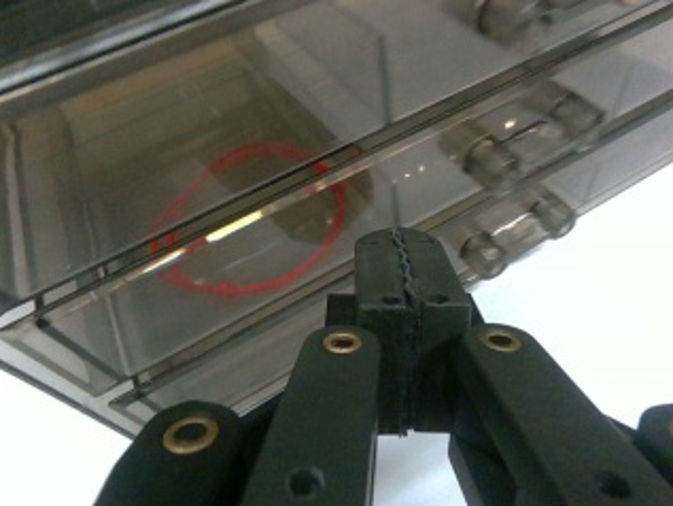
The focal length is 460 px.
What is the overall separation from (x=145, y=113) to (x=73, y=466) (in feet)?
0.387

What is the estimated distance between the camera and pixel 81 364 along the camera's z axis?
0.305 ft

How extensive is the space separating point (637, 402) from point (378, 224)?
0.281 feet

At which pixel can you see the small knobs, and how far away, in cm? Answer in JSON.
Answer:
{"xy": [482, 254], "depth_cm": 12.9}

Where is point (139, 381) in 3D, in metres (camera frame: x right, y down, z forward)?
(-0.045, 0.029, 0.106)

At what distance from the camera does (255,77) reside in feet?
0.230

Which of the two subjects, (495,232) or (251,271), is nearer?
(251,271)

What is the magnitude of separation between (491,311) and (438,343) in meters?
0.074

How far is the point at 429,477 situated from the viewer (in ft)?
0.387

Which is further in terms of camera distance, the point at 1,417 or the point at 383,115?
the point at 1,417

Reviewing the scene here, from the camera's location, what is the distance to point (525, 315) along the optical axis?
0.139m

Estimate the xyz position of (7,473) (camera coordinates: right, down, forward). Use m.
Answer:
(-0.097, 0.065, 0.137)

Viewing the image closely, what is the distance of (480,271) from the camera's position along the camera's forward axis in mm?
130

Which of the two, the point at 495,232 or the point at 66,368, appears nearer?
the point at 66,368

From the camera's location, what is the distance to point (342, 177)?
0.093m

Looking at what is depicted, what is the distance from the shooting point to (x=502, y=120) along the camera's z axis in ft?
0.340

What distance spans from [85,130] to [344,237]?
0.057m

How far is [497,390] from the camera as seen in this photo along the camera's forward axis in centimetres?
6.0

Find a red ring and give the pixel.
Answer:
(251, 222)
